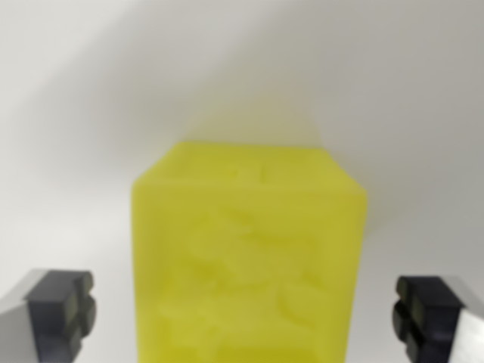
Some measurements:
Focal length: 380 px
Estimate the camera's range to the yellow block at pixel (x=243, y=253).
~9.3 cm
